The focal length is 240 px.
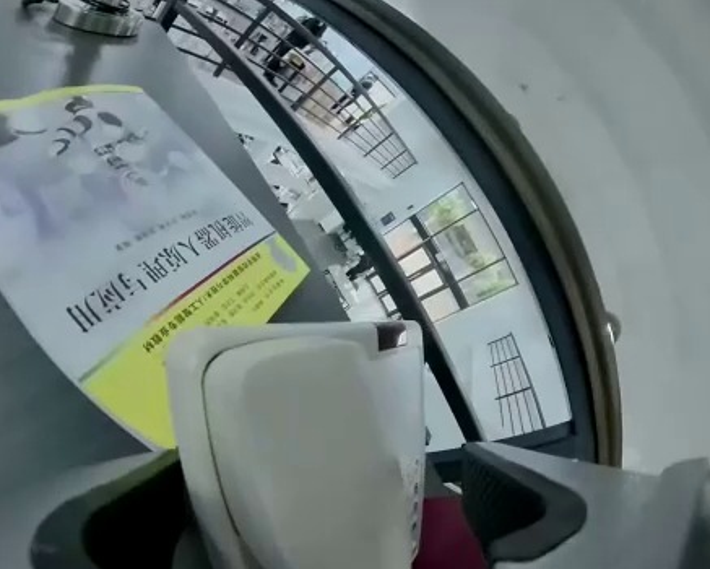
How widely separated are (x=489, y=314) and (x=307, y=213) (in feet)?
20.079

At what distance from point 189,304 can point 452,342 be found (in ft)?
25.847

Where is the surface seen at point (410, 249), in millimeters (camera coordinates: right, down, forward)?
(1719, -1106, 7759)

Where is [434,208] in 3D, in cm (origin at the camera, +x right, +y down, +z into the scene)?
(230.5, -221.9, 711.5)

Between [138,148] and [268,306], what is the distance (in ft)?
0.506

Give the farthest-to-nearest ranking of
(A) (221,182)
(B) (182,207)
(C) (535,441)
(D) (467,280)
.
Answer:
(D) (467,280) → (C) (535,441) → (A) (221,182) → (B) (182,207)

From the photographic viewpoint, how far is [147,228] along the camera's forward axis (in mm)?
113

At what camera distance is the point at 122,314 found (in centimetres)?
8.2

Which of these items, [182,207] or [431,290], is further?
[431,290]

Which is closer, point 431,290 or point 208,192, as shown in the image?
point 208,192

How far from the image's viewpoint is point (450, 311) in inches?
296.15

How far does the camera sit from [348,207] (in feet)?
1.225

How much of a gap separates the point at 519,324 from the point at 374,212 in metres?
5.392

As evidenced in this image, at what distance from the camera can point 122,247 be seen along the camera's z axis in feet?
0.316

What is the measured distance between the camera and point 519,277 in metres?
6.511

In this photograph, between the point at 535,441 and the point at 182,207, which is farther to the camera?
the point at 535,441

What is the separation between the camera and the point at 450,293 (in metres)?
7.435

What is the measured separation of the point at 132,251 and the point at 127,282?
0.020 m

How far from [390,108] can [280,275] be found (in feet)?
18.259

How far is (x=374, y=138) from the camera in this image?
5.224 meters

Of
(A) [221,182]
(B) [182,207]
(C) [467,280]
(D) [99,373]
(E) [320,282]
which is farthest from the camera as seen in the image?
(C) [467,280]

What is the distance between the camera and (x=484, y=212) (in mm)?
6566

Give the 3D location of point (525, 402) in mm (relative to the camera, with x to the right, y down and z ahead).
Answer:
(3408, 2138, 4005)
